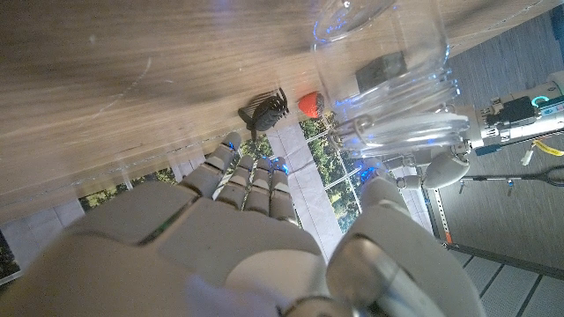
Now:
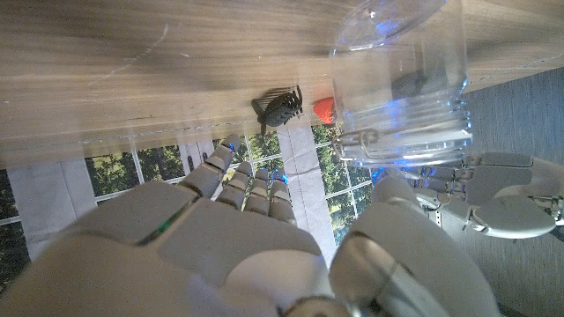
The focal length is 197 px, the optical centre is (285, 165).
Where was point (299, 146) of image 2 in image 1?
[290, 145]
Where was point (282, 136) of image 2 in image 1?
[272, 137]
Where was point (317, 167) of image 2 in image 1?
[312, 161]
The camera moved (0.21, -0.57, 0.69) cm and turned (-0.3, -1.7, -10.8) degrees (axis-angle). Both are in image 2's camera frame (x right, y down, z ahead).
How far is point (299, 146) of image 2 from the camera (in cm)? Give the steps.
Same point in image 1: (290, 145)
Lens distortion: small
Without the rotation = (290, 145) rotated by (0.3, 1.7, 10.8) degrees = (300, 146)
Parallax in x = 300 − 299 = 1 px, too small to triangulate
Depth by eye ≈ 76.3 cm
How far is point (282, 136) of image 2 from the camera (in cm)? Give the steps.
Same point in image 1: (272, 137)
Lens distortion: small
Without the rotation = (272, 137) rotated by (0.3, 1.7, 10.8) degrees = (283, 135)
Parallax in x = 283 − 282 = 1 px, too small to triangulate
Depth by eye ≈ 74.0 cm
